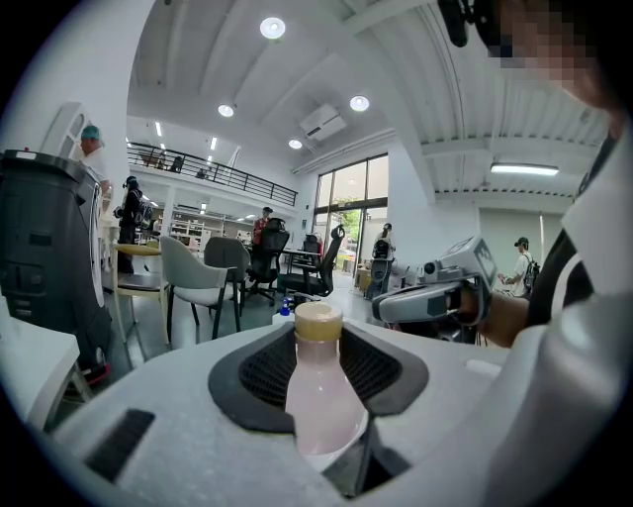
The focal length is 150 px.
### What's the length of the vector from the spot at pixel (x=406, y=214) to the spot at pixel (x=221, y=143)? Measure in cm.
~727 centimeters

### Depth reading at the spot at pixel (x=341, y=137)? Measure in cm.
~491 centimeters

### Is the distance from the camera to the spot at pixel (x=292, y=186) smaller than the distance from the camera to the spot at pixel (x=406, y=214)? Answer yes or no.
no

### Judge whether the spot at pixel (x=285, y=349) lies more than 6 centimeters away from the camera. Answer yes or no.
yes

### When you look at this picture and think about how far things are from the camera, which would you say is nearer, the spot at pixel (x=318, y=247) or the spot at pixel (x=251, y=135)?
the spot at pixel (x=318, y=247)

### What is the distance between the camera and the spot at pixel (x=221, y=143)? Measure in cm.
~465 centimeters

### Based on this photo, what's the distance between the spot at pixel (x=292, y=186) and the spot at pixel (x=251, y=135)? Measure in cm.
~300 centimeters

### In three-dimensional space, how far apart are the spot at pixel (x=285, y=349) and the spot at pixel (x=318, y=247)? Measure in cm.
~322 centimeters

